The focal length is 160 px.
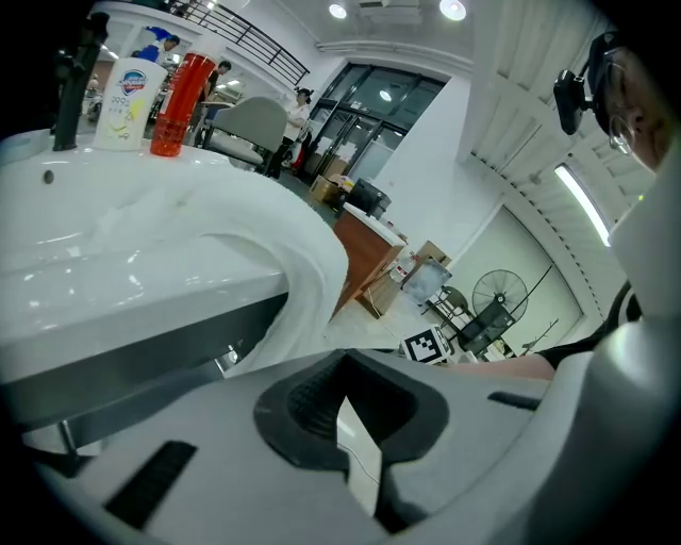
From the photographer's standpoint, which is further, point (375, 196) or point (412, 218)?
point (412, 218)

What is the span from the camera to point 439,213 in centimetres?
283.3

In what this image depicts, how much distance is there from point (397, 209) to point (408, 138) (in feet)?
5.500

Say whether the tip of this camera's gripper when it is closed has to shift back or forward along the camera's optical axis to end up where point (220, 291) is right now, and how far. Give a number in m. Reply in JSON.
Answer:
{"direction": "back", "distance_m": 0.026}

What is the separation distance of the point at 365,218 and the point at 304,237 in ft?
2.969

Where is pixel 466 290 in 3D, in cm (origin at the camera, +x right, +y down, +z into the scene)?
(253.0, 40.5, 277.8)

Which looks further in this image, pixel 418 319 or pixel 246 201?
pixel 418 319

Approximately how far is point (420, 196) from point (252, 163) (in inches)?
122.53

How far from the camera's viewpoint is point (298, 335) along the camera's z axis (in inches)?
5.94

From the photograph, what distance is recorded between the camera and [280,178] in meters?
3.147

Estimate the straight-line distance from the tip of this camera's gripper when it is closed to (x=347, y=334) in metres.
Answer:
1.233

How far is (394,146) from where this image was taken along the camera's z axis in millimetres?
3281

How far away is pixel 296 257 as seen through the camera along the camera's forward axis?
12.1cm

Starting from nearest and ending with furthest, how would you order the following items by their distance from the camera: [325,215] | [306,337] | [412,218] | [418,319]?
[306,337]
[418,319]
[325,215]
[412,218]

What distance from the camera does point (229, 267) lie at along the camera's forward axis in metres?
0.093

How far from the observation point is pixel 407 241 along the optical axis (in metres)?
3.205

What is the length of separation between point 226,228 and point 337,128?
5.541 m

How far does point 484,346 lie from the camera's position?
7.225ft

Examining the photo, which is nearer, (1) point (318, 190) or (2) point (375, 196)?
(2) point (375, 196)

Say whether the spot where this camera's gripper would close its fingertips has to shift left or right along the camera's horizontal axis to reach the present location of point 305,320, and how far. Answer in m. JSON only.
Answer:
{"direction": "left", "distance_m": 0.041}

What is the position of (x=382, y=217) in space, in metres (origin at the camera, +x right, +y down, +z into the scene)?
(0.886, -1.142, 3.349)

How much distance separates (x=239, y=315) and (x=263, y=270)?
42 mm

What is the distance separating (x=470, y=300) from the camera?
9.037 feet

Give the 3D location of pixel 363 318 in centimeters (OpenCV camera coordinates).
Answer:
(21.2, 47.8, 153.2)

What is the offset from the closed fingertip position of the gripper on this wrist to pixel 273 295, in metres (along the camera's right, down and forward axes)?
(-0.064, -0.033, 0.016)

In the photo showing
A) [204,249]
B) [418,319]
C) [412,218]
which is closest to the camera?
[204,249]

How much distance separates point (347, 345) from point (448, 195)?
3.307m
